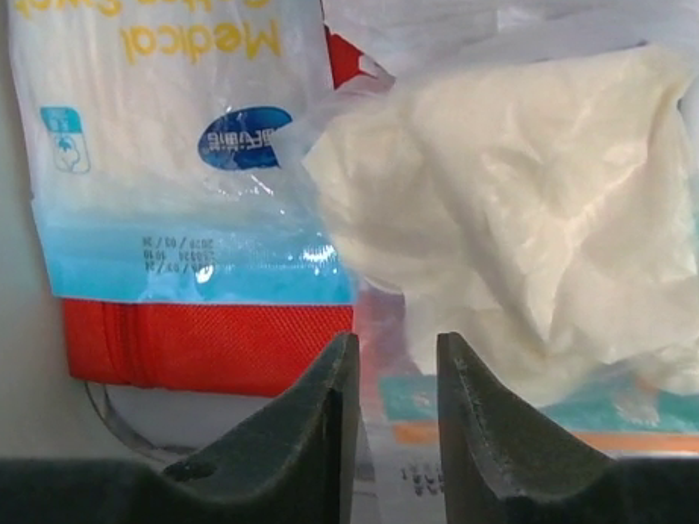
So how far is the point at [680, 111] from the point at [660, 185] in millimeters?
approx. 14 millimetres

How far are the point at [72, 214] and the point at [9, 165] from each other in millimeters?
approx. 24 millimetres

Compute the depth of the point at [9, 165] in camera coordinates. In millimeters, please.
approx. 192 millimetres

